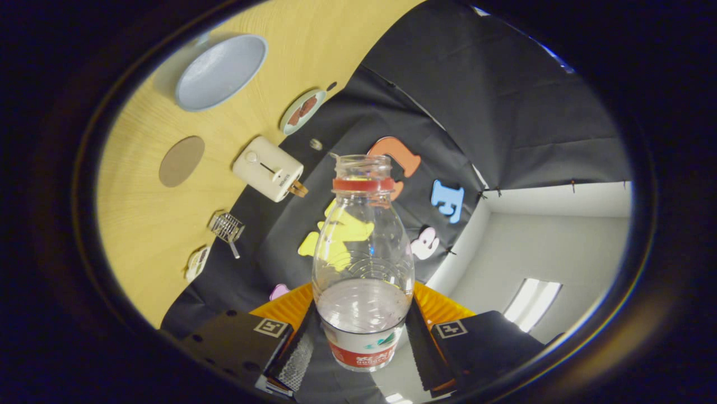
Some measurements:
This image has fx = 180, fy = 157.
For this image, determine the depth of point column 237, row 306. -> approx. 27.9 inches
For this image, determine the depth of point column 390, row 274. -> approx. 3.3 inches
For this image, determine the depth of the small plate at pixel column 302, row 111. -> approx. 18.3 inches
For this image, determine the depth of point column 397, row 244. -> approx. 3.4 inches
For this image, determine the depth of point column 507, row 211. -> approx. 70.6 inches
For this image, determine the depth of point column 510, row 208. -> approx. 67.8 inches
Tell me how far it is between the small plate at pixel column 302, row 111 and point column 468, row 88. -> approx. 35.1 inches
